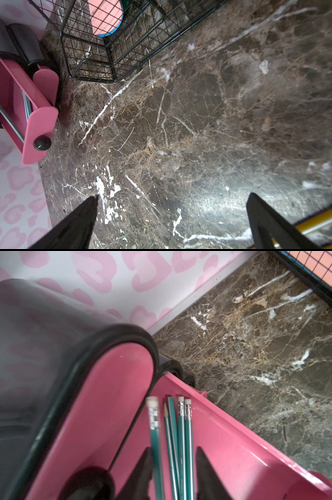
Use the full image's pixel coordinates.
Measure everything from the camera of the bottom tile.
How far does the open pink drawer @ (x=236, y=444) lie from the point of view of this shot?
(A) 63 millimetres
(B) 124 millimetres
B
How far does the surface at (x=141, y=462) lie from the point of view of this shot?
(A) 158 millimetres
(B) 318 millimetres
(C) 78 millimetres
C
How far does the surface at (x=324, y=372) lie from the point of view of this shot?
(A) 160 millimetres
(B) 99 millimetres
A
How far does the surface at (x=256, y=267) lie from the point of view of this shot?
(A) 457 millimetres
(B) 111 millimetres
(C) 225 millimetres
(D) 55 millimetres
C
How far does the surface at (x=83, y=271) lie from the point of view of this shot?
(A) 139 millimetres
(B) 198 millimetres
B
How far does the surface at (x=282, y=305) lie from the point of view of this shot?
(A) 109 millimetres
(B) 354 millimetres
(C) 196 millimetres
C
